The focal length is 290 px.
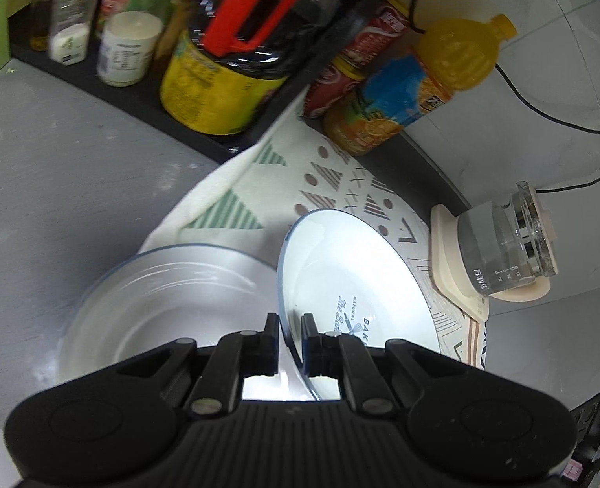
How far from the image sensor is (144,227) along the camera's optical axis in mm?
204

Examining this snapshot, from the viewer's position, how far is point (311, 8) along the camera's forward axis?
0.15m

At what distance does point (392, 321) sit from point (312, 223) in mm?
104

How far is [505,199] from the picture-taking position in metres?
0.36

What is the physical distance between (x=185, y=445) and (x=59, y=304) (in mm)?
180

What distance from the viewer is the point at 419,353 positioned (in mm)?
87

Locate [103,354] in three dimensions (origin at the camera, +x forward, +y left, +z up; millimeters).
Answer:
(141, 122, -68)

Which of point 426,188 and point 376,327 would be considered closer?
point 376,327

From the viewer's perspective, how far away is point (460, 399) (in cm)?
5.6

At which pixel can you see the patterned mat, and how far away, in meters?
(334, 177), 0.344 meters

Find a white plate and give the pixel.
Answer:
(354, 272)

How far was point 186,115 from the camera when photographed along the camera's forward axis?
0.21m

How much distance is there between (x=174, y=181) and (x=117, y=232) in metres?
0.07

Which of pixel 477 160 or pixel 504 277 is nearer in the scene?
pixel 504 277

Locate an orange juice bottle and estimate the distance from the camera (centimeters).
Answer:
(433,75), 24.5 centimeters

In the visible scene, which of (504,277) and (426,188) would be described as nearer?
(504,277)

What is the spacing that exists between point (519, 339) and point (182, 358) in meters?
1.17

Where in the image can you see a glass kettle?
(507,256)

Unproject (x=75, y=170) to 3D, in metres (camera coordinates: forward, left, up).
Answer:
(0.178, 0.179, 0.060)

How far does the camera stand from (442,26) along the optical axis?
0.21m

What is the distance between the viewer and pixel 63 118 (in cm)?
17.7
